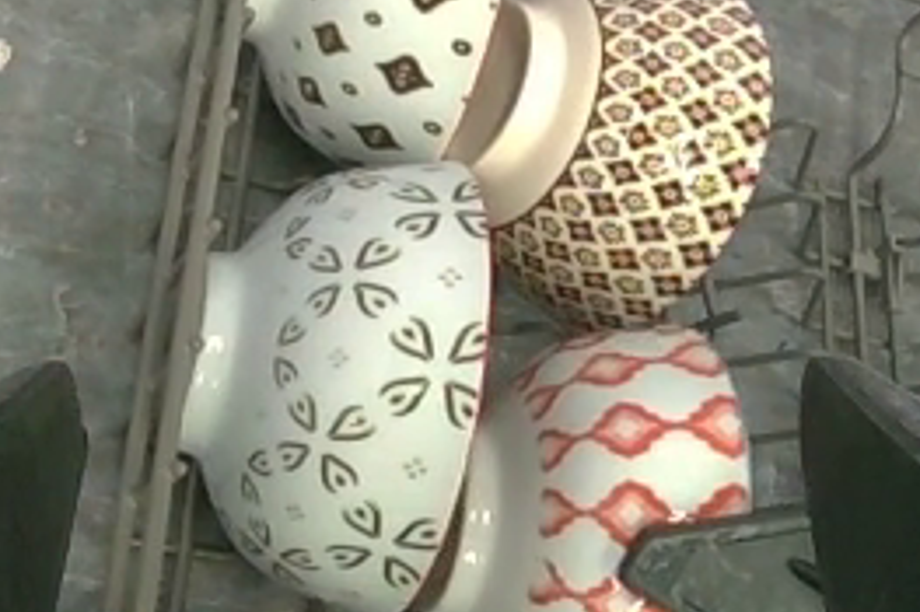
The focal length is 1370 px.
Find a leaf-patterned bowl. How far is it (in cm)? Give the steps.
Location: (344, 323)
Endpoints: (302, 587), (373, 174)
Size in the image = sqrt((373 - 302)**2 + (587 - 174)**2) = 419 px
Actual size ~ 9.7 cm
Distance from the camera = focal length * actual size / size in the image = 1370 * 9.7 / 419 = 31.7 cm
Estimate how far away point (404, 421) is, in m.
0.29
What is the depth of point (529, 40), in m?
0.37
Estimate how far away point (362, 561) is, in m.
0.30
